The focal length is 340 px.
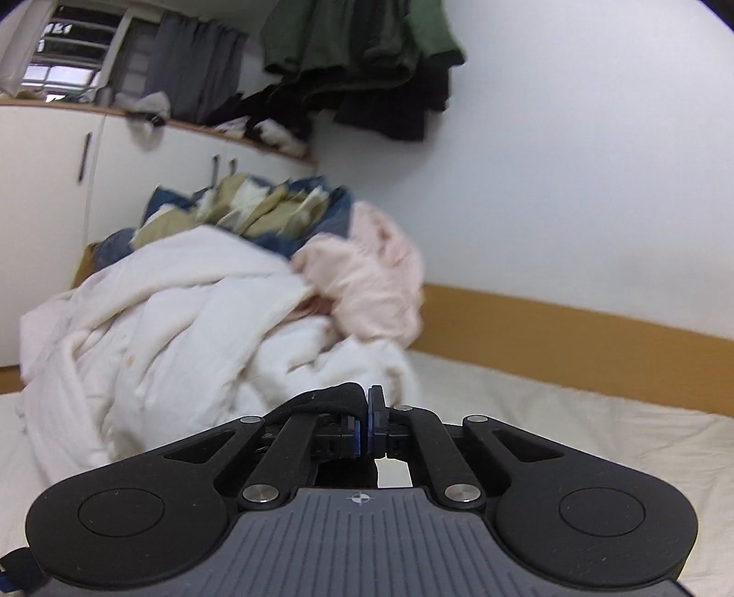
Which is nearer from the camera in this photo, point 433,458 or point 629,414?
point 433,458

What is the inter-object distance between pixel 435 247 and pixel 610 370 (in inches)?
25.22

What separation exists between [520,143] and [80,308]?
3.613ft

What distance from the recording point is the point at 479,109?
2.886 feet

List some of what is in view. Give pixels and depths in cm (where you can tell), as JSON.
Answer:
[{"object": "wooden rail", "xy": [574, 331], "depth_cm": 80.0}, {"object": "pink garment", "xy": [367, 280]}, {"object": "black garment", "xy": [328, 400]}]

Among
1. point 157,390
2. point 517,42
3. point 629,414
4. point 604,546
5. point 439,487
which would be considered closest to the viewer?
point 604,546

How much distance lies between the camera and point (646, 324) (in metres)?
0.679

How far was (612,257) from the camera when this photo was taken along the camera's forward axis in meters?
0.740

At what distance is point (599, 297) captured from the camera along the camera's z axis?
2.539ft

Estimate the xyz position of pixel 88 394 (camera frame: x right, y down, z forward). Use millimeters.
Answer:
(-340, 98, 315)

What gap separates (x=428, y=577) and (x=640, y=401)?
1013 mm

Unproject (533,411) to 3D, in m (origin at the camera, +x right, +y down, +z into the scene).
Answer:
(0.381, 0.215, 0.676)

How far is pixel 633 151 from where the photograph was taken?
2.129ft

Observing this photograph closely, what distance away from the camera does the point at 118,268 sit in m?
0.427

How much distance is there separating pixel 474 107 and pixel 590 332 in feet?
2.459

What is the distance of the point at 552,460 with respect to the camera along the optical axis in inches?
2.49

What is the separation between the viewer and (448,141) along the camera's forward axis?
95.4cm
